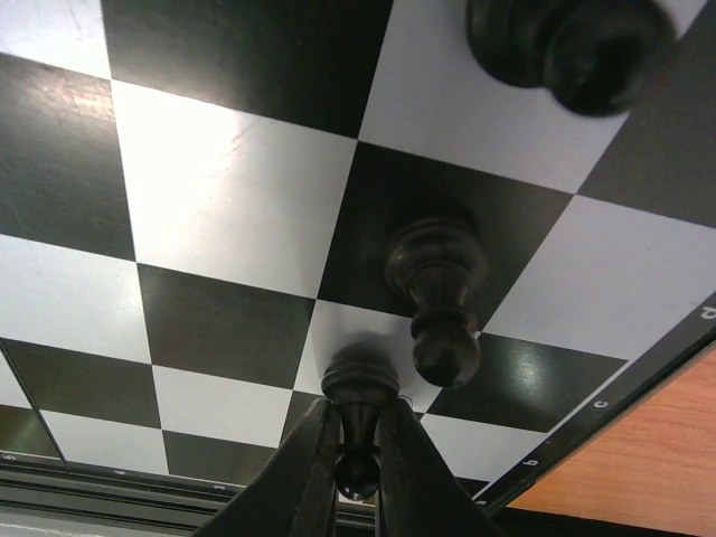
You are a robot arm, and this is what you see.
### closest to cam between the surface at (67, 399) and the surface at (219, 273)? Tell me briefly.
Going with the surface at (219, 273).

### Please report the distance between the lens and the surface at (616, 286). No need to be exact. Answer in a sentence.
It's 74 mm away.

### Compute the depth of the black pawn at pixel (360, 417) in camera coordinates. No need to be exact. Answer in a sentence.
The depth is 84 mm.

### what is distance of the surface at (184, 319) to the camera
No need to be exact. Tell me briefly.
Maybe 85 mm.

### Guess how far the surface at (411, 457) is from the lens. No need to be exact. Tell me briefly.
66 mm, roughly.

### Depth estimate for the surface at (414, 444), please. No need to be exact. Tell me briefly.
About 70 mm.

